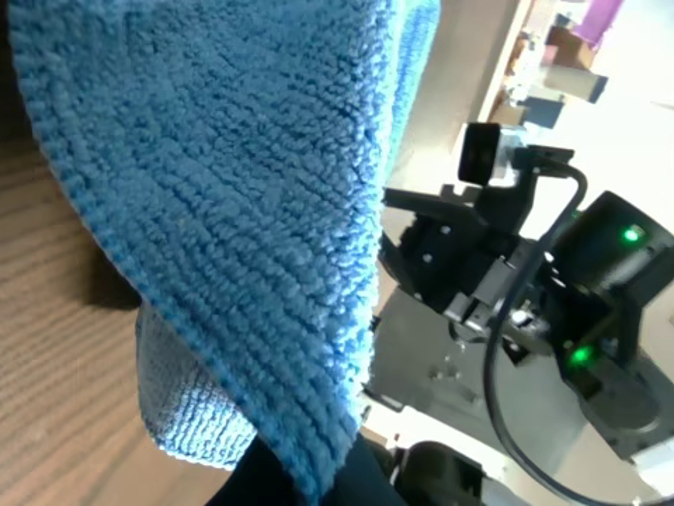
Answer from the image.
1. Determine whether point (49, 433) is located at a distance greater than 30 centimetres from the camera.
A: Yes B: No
B
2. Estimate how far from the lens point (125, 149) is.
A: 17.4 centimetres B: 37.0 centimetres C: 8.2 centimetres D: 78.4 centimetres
C
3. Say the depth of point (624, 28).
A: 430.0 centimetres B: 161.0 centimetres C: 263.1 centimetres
C
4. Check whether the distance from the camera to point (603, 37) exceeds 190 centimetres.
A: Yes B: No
B
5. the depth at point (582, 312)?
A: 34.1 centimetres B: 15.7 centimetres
A
